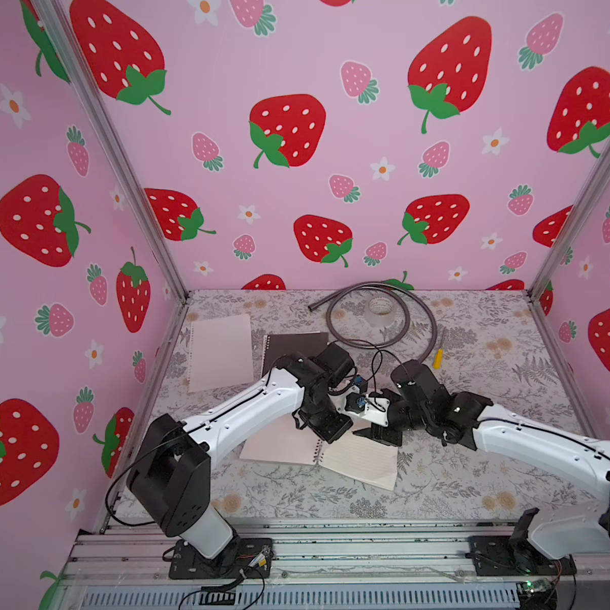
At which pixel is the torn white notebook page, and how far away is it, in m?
(220, 349), 1.096 m
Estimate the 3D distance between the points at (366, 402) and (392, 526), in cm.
35.1
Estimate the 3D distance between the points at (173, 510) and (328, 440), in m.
0.320
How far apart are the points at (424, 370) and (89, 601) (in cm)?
77.6
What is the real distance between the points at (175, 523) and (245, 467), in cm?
44.4
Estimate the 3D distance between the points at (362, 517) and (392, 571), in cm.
11.3
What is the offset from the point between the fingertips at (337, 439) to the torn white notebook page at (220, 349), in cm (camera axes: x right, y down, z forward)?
-34.7, -18.0, 28.5
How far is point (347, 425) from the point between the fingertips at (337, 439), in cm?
10.8
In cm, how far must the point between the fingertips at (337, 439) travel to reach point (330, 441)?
10.9
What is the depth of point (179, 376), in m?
1.037
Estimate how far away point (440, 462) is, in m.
0.881
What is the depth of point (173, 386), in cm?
101.8
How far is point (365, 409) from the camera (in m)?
0.669
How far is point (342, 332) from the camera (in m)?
1.134
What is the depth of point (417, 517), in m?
0.808
